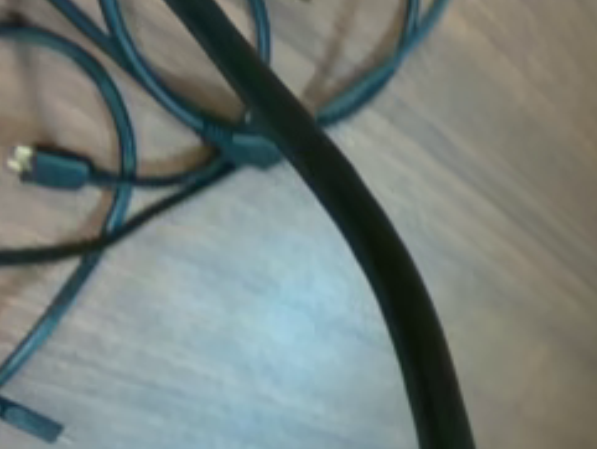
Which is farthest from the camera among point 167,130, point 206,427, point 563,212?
point 563,212

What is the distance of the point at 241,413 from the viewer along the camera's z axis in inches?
15.75

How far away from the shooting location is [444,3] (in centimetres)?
38.7

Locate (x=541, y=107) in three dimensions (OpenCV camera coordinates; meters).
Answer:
(0.136, -0.066, 0.438)

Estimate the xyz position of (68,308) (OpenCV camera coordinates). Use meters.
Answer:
(-0.088, 0.034, 0.343)

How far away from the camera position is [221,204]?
0.362 metres

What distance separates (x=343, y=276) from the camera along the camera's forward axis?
40.5 cm

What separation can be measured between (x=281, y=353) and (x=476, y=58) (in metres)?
0.177

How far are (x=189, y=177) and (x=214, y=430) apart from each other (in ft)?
0.410

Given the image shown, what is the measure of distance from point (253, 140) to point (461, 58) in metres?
0.118

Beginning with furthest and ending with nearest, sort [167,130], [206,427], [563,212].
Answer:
[563,212]
[206,427]
[167,130]

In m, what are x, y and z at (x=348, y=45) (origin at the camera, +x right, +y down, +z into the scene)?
(0.024, -0.080, 0.369)

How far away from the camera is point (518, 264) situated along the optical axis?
0.468 meters

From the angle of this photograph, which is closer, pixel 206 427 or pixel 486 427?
pixel 206 427

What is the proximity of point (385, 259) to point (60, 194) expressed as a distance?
0.818ft

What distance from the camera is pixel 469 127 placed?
416 mm

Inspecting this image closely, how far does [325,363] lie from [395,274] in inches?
12.73

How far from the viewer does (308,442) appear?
1.398 ft

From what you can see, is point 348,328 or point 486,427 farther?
point 486,427

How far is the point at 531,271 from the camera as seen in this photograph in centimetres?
47.4

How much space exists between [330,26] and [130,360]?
16.8 cm

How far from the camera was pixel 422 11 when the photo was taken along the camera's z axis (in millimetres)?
382

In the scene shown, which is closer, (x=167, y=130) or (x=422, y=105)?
(x=167, y=130)
